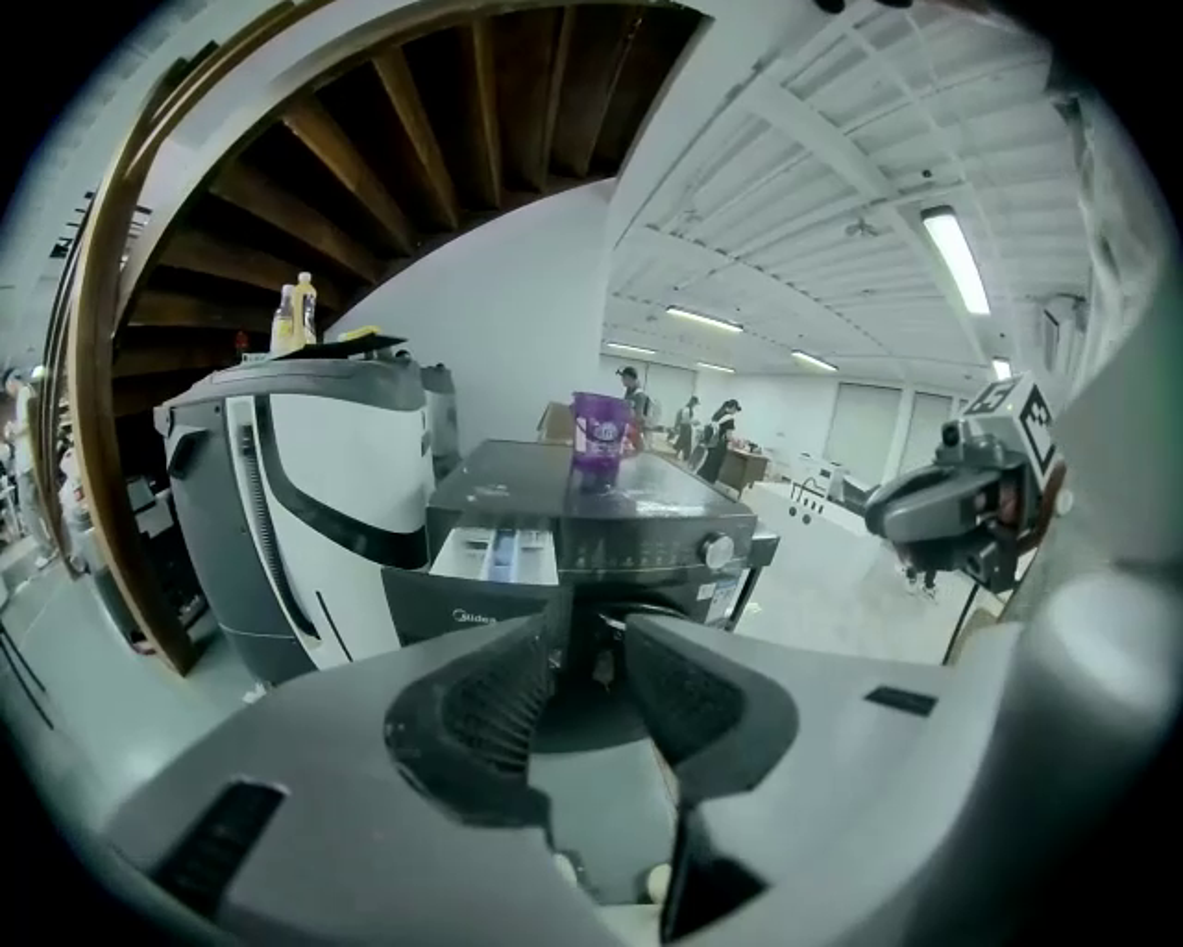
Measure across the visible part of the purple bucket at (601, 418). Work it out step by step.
Real size: about 13.1 cm
Edges: (575, 431), (625, 431)
Size in the image = 625 - 575 = 50 px
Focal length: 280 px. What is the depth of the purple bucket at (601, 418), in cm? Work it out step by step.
Depth = focal length * real size / size in the image = 280 * 13.1 / 50 = 73.4 cm
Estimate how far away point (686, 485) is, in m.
0.65
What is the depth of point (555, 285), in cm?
160.6
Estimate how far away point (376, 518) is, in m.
0.53
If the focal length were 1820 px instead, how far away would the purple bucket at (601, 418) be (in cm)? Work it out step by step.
Depth = focal length * real size / size in the image = 1820 * 13.1 / 50 = 476.8 cm
